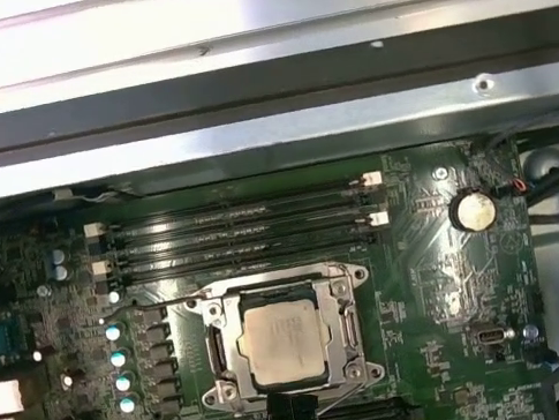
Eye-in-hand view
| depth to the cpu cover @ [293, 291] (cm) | 24.7 |
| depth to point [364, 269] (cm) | 25.0 |
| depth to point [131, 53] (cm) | 27.7 |
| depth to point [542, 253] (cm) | 26.7 |
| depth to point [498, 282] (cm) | 25.3 |
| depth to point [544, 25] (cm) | 10.3 |
